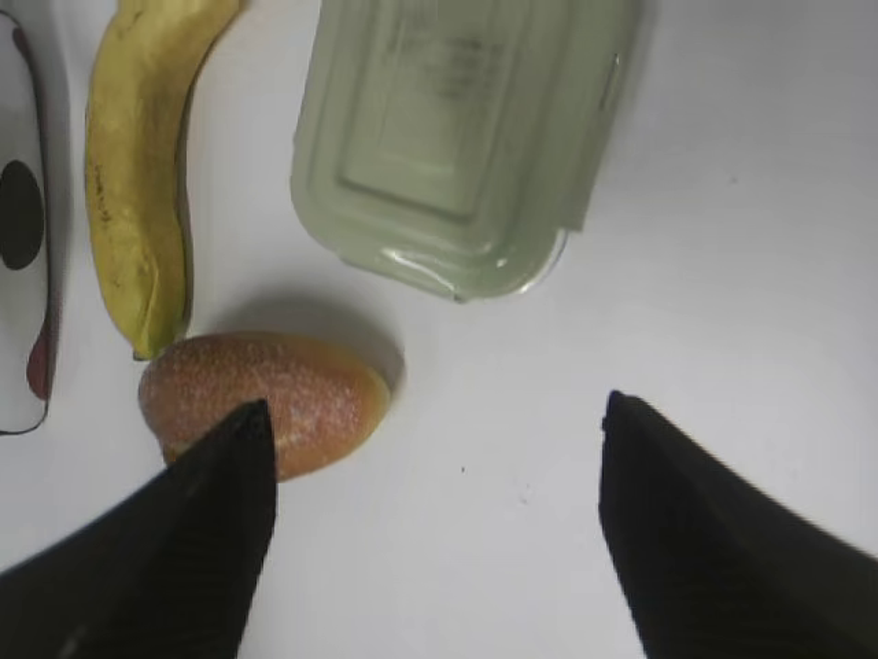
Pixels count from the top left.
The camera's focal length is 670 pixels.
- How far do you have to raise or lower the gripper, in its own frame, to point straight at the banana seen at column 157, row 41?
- up 5.5 centimetres
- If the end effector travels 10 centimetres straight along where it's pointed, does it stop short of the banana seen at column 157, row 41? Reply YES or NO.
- YES
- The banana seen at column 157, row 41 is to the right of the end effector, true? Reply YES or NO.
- NO
